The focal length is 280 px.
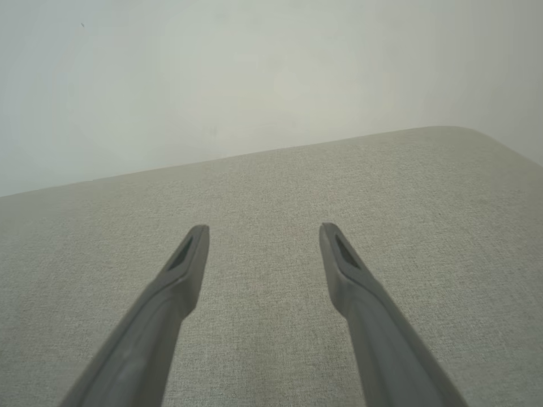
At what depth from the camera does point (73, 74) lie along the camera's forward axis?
575 mm

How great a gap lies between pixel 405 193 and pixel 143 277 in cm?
28.9

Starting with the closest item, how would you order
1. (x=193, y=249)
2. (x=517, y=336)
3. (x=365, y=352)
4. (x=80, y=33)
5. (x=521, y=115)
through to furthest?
(x=365, y=352), (x=193, y=249), (x=517, y=336), (x=80, y=33), (x=521, y=115)

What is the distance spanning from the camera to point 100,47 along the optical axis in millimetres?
550

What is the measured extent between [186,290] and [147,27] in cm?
60.9

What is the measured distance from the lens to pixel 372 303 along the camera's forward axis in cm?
7.2

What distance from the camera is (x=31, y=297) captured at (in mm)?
264

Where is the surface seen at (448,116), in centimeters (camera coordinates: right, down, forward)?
(38.9, -19.1, 61.3)

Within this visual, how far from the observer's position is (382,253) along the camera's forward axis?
244 mm

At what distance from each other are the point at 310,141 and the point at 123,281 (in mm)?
499

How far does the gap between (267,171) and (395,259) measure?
222mm

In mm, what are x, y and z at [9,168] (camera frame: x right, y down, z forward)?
(-655, -88, 682)

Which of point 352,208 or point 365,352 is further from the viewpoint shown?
point 352,208

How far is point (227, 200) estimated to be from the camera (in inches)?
13.74

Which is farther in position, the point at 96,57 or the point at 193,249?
the point at 96,57

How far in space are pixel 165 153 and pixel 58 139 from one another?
9.69 inches

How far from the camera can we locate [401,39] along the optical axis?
0.542 m

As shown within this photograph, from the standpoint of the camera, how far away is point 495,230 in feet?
0.808

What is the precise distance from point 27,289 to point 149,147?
1.450 ft

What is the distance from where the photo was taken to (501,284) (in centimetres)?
20.3

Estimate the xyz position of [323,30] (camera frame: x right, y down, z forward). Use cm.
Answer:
(9.7, -32.3, 53.6)

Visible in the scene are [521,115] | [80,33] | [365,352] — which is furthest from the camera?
[521,115]
